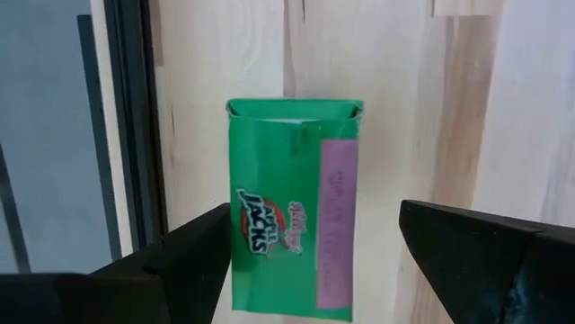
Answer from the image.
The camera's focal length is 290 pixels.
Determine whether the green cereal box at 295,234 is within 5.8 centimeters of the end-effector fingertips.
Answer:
Yep.
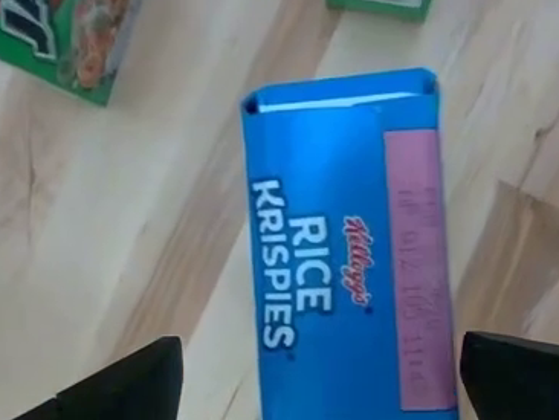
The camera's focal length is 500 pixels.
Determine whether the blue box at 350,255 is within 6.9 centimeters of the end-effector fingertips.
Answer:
Yep.
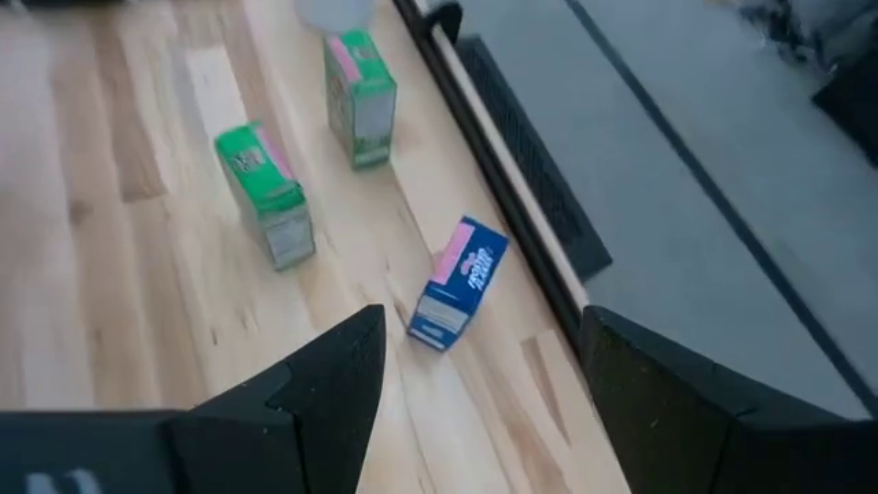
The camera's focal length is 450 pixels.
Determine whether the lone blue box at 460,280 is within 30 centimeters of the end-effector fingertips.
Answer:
Yep.
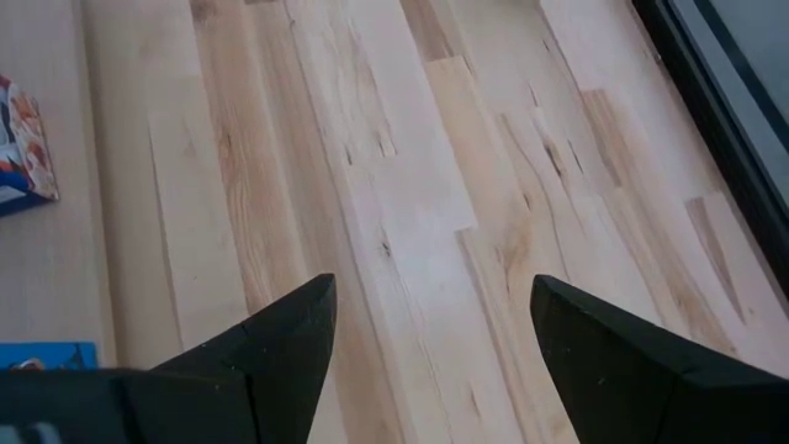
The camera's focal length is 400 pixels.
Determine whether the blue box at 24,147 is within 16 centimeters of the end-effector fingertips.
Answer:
Nope.
